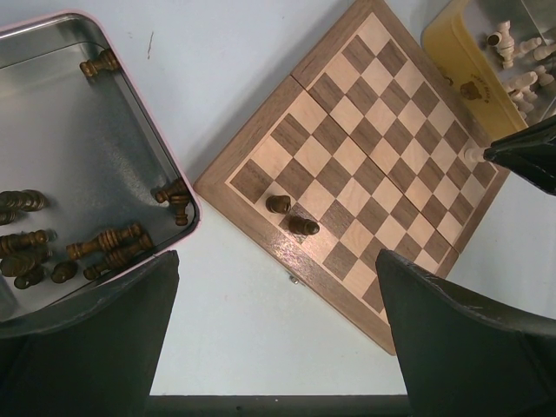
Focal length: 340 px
is the dark brown pawn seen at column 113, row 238 farther than 29 cm from the gripper fingertips, measured straight-line? Format: JSON

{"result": false}

Which way should the gripper move sideways to get away from the board seen at column 361, row 136, left or right? Format: JSON

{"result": "left"}

Where is the board seen at column 361, row 136 vertically in the frame compared to the dark brown pawn, up or down? Format: JSON

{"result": "up"}

